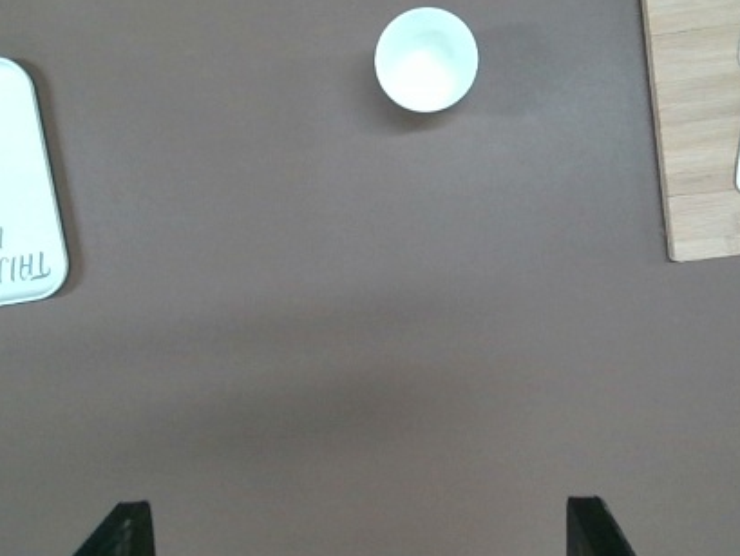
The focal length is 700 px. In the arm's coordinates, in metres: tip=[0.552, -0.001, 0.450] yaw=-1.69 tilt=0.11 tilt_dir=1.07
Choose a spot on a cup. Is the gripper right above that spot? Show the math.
Cup: pixel (427, 49)
Going straight down, the gripper lands at: (444, 286)
Offset right in the picture ≈ -0.009 m
Offset up in the picture ≈ 0.192 m
Picture right, in the arm's axes = (cos(yaw), sin(yaw)) = (cos(-1.69), sin(-1.69)) = (-0.119, -0.993)
Picture up, in the arm's axes = (-sin(yaw), cos(yaw)) = (0.993, -0.119)
Move = offset right · picture right + offset up · picture up = -0.009 · (-0.119, -0.993) + 0.192 · (0.993, -0.119) = (0.192, -0.014) m
Goal = tip + move = (0.552, -0.001) + (0.192, -0.014) = (0.744, -0.015) m
Distance to move = √(0.192² + (-0.014)²) = 0.193 m
Lined up (within 0.02 m)? 0.193 ≥ 0.02, so no
